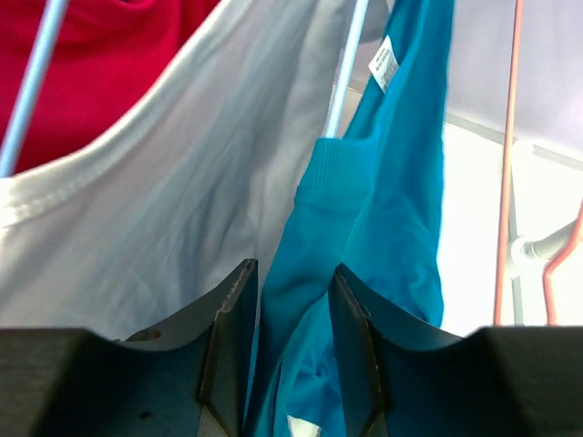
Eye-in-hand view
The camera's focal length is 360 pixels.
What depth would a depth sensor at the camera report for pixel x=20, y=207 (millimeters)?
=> 111 mm.
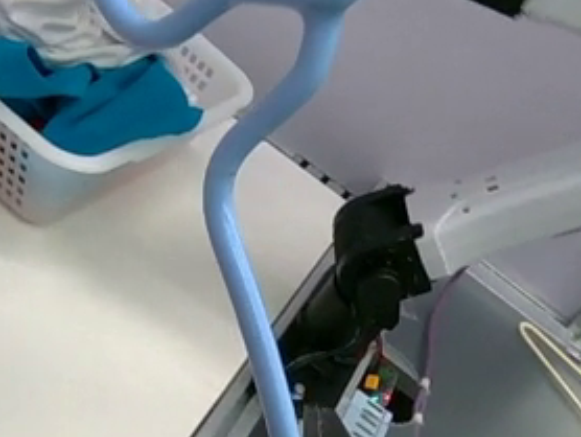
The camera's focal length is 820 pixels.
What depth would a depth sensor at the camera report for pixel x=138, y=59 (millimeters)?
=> 619 mm.
